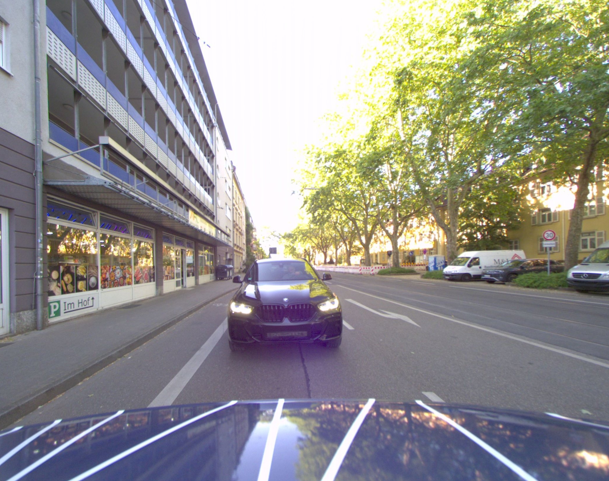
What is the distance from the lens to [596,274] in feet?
40.8

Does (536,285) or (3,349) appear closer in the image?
(3,349)

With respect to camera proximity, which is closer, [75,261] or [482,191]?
[75,261]

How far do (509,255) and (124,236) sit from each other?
2539cm

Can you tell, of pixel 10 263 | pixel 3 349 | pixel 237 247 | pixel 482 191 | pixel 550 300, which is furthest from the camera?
pixel 237 247

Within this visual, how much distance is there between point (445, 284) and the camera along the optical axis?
1941 cm

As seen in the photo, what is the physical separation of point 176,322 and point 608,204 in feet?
111

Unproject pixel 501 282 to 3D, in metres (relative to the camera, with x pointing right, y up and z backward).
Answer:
(12.53, -2.77, -18.25)

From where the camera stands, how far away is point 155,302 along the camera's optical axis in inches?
402

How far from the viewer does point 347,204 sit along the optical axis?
3755 cm

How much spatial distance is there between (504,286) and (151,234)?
20.7 meters

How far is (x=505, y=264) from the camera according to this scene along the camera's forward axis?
19.7 metres

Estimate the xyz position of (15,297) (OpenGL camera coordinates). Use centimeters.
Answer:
(-563, -109, -463)

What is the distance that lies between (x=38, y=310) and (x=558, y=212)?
125ft

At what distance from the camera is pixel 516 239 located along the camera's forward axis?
32828 millimetres

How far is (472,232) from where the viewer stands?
34910mm

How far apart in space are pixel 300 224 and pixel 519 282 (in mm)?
59573

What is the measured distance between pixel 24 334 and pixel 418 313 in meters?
9.99

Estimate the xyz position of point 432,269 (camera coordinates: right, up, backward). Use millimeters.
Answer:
(13774, -3287, -30434)

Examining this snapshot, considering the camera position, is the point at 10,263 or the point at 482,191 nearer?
the point at 10,263

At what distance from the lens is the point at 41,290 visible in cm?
524

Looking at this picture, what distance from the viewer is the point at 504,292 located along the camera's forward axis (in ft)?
49.0

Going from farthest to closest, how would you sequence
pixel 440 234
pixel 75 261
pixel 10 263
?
1. pixel 440 234
2. pixel 75 261
3. pixel 10 263
